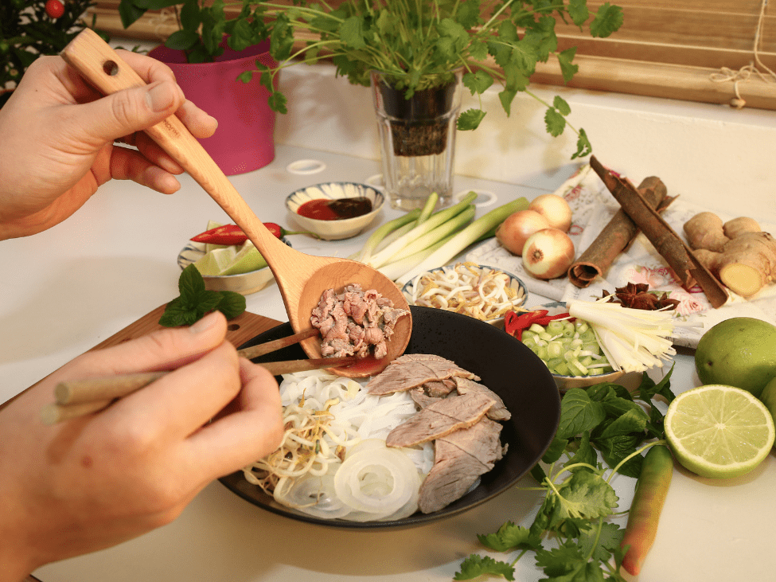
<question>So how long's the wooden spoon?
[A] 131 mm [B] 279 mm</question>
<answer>[B]</answer>
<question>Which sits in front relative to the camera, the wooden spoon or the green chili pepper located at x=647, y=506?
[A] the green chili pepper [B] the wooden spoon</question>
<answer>[A]</answer>
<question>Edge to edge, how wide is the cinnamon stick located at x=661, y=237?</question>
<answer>19 mm</answer>
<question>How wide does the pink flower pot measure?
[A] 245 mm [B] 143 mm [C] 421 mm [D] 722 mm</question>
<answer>[B]</answer>
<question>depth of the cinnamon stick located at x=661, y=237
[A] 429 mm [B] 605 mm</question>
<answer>[B]</answer>
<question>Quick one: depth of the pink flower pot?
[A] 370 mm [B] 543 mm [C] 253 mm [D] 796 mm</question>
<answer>[D]</answer>
